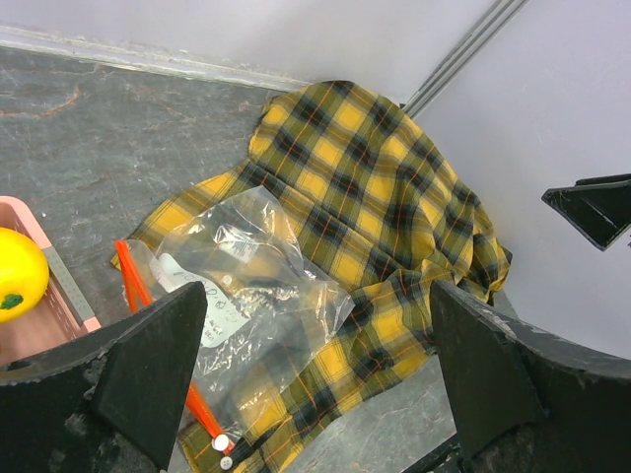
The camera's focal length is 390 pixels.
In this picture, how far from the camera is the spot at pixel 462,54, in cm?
90.7 cm
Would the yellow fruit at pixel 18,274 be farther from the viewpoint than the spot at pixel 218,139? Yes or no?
No
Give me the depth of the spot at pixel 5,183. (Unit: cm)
43.6 cm
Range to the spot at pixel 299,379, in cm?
50.1 cm
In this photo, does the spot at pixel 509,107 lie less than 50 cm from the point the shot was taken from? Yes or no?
No
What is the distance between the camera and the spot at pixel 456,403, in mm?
118 mm
